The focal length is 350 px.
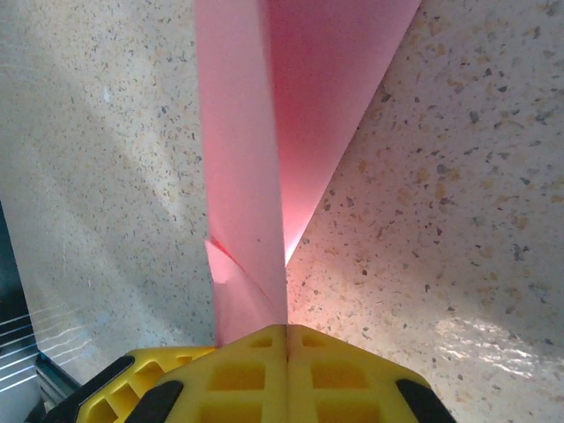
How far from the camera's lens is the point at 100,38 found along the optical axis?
223 mm

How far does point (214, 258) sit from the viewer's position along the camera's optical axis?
0.586ft

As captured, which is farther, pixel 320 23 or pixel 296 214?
pixel 296 214

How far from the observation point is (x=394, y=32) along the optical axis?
10.1cm

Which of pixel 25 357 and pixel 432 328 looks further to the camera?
pixel 25 357

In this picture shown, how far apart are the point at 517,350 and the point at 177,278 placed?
0.176 metres

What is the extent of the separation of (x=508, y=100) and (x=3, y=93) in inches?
20.75

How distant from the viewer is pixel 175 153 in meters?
0.189

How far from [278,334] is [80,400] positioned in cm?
11.2

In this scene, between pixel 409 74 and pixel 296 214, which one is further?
pixel 296 214

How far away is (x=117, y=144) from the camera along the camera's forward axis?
0.235m

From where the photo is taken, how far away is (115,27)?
0.682 ft

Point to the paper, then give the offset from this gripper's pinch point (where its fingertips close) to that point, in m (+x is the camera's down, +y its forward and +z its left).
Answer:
[265,132], offset (-0.067, 0.044, 0.008)

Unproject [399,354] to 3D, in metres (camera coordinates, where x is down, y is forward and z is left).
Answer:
(0.049, 0.120, -0.041)

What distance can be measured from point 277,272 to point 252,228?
23 mm

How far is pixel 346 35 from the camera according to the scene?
0.356 feet

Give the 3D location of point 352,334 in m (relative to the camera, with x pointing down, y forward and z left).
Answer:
(0.046, 0.132, -0.027)

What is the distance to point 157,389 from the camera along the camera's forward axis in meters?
0.062
